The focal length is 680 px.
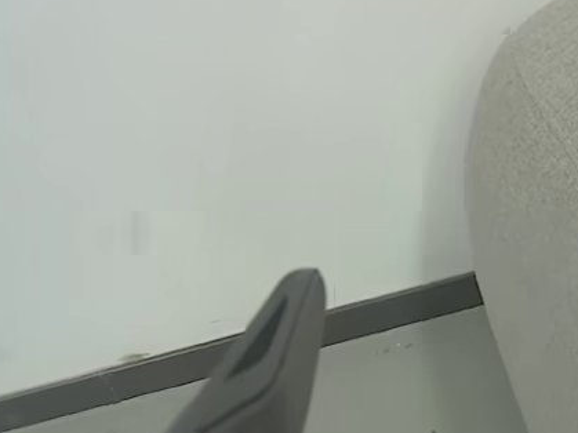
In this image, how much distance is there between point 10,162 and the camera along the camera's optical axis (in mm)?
535

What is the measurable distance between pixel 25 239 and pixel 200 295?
0.478 feet

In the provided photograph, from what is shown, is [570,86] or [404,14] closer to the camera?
[570,86]

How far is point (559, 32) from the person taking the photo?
13.48 inches

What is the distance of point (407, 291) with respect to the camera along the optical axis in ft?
2.123

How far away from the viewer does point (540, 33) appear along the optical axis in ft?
1.157

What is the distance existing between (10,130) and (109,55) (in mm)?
95

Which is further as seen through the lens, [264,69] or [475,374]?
[475,374]

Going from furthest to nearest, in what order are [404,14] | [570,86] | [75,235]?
[75,235] → [404,14] → [570,86]

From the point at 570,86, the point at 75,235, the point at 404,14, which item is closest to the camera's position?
the point at 570,86

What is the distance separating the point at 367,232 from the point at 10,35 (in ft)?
0.970

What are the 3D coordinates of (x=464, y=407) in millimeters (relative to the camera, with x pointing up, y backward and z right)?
(-169, -586, 155)

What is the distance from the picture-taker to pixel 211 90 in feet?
1.638

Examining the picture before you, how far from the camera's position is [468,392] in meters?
0.599

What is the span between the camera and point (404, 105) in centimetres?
50.8

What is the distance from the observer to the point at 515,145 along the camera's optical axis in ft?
1.081

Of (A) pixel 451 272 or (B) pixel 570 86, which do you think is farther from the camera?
(A) pixel 451 272

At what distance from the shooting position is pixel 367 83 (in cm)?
49.7

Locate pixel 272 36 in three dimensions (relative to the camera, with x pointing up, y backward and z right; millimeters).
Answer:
(119, -473, -8)

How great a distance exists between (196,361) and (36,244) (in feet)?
0.615

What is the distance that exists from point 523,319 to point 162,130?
0.306m

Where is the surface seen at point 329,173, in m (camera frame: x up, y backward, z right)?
(0.035, -0.549, 0.033)

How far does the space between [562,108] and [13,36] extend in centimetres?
34.4
